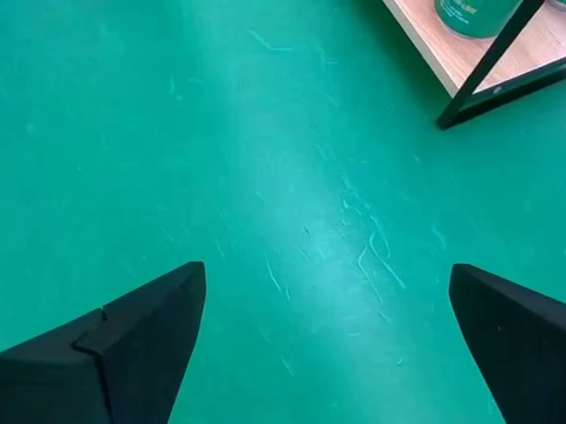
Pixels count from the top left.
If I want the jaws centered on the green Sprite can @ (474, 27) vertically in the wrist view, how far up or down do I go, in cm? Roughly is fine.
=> Up by 9 cm
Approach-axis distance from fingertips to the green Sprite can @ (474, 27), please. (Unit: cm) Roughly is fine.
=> 24 cm
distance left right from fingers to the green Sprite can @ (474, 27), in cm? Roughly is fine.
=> Right by 13 cm
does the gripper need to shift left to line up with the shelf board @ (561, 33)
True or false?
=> False
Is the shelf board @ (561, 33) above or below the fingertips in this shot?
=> Above
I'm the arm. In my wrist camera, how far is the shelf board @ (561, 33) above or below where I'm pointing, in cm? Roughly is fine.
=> Up by 9 cm
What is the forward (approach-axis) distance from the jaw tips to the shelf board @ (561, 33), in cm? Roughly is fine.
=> 27 cm
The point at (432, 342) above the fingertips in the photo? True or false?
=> False
